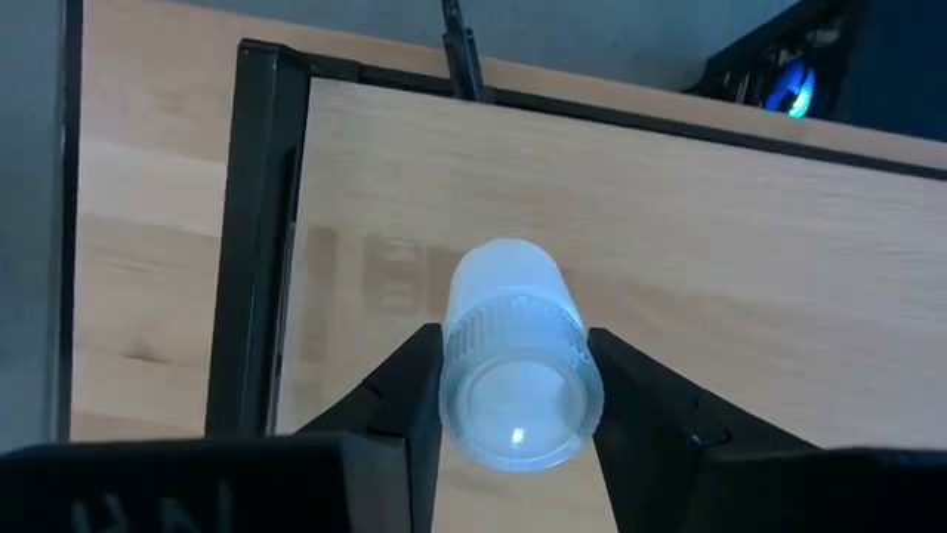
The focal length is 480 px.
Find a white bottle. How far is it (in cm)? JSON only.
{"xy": [509, 356], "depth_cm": 8.3}
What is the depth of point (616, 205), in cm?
15.1
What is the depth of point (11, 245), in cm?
116.3
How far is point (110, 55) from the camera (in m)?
0.290
